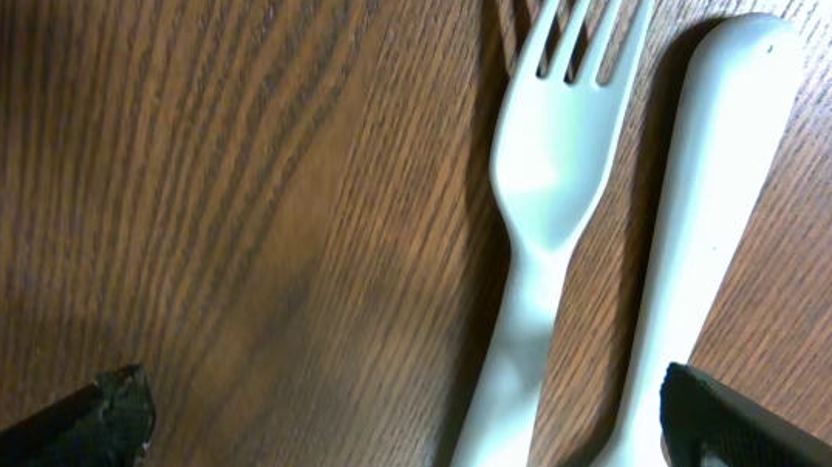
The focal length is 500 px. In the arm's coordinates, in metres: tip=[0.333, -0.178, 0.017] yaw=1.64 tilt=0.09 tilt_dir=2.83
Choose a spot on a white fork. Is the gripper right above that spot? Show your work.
White fork: at (559, 118)
Going straight down, the gripper lands at: (390, 319)
Gap right in the picture ~ 0.033 m
Gap up in the picture ~ 0.049 m
Picture right, in the arm's axes = (cos(yaw), sin(yaw)) = (cos(1.64), sin(1.64)) = (-0.069, 0.998)
Picture up, in the arm's axes = (-sin(yaw), cos(yaw)) = (-0.998, -0.069)
Move = gap right * picture right + gap up * picture up = 0.033 * (-0.069, 0.998) + 0.049 * (-0.998, -0.069) = (-0.051, 0.030) m
New position = tip + move = (0.333, -0.178) + (-0.051, 0.030) = (0.282, -0.148) m
Length of the move = sqrt((-0.051)**2 + 0.030**2) = 0.059 m
Lined up (within 0.02 m)? 0.059 >= 0.02, so no
